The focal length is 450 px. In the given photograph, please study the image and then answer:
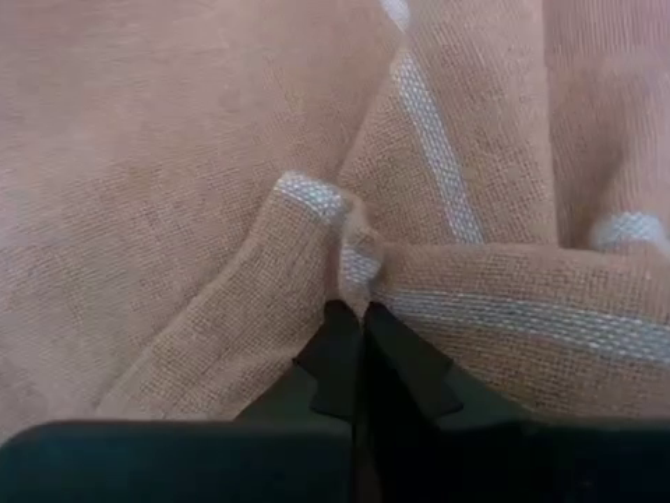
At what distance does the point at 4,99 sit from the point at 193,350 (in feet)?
0.28

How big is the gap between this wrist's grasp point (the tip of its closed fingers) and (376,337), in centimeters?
2.3

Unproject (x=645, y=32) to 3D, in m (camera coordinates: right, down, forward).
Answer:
(0.088, -0.062, 0.129)

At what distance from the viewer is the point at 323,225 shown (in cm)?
11.1

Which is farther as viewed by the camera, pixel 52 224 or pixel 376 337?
pixel 52 224

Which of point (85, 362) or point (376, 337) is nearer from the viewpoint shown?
point (376, 337)

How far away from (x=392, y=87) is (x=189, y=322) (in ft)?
0.26

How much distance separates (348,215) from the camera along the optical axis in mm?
113

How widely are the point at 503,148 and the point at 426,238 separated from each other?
30 millimetres

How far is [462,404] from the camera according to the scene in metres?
0.06

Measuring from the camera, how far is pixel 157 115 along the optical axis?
12.0 cm

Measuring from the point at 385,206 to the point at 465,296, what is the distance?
3.0 centimetres

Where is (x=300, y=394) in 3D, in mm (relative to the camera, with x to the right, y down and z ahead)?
(-5, 20, 64)

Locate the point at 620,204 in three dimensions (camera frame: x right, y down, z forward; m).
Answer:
(0.072, -0.012, 0.114)

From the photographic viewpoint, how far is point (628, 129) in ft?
0.40

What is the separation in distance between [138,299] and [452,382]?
0.256 feet

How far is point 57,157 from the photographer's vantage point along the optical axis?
116 millimetres

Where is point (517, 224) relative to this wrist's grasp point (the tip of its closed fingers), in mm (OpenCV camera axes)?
(35, -25, 1)

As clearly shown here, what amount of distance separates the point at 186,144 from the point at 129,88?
23 millimetres

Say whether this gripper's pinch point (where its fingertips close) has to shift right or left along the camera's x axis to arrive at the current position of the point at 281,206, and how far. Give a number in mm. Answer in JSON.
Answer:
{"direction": "left", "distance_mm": 22}

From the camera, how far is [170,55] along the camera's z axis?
0.12 meters

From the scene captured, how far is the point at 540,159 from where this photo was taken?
0.11m

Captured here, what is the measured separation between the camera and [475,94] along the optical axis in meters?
0.12
